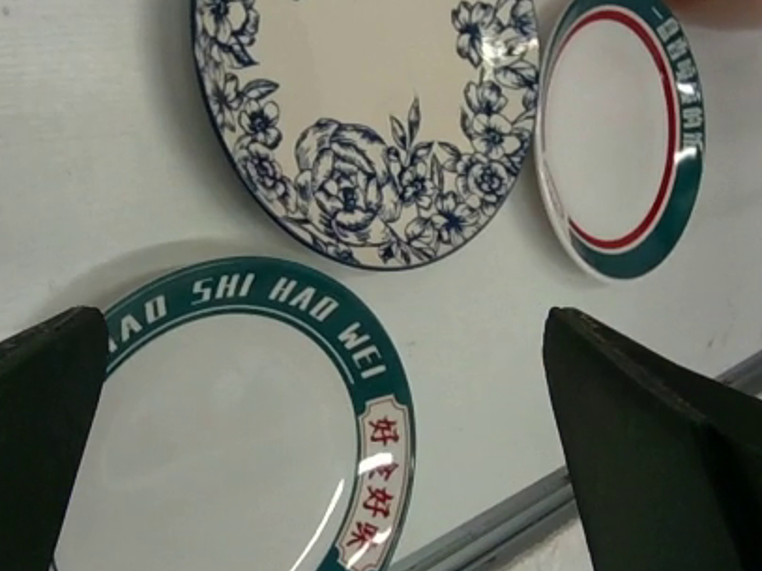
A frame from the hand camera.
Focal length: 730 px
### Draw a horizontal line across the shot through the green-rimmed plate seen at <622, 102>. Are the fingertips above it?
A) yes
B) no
B

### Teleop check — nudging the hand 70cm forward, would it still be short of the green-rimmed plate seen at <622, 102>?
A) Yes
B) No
B

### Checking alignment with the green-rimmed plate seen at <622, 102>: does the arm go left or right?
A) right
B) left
A

